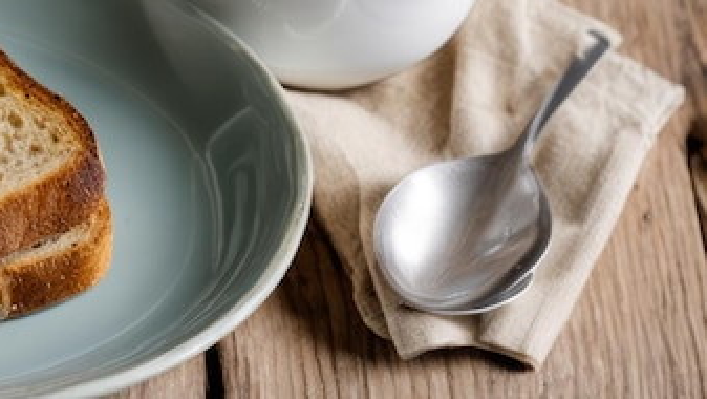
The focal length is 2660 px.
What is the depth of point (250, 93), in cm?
69.6
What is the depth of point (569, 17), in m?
0.746
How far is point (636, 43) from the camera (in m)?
0.756
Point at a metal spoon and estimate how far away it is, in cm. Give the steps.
Position in the image: (473, 219)
Edge pixels: (405, 303), (609, 43)
Size in pixels = √((609 - 405)² + (303 - 43)²) = 330 px
True size ≈ 8.4 cm
Distance = focal length · true size / size in pixels = 2660 · 8.4 / 330 = 67.7 cm
